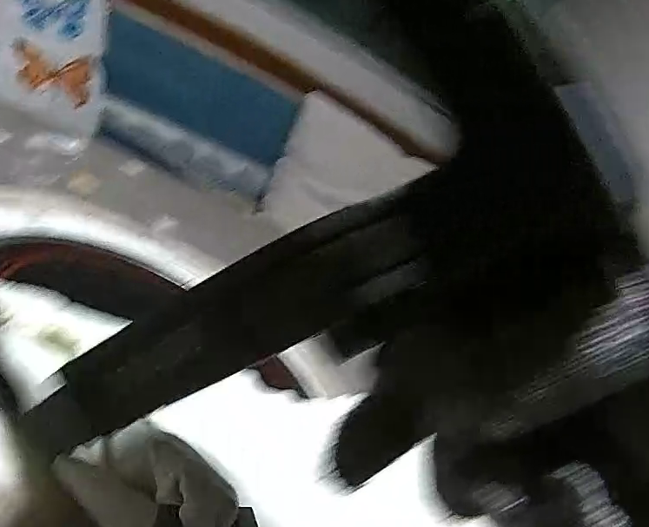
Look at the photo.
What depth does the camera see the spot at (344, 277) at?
143 mm
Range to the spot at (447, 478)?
167 mm
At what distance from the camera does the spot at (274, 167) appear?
2056 mm
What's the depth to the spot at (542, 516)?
158 mm
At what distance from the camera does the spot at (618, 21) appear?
2566 mm
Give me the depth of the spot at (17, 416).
254 mm
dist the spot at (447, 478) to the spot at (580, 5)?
3231 mm
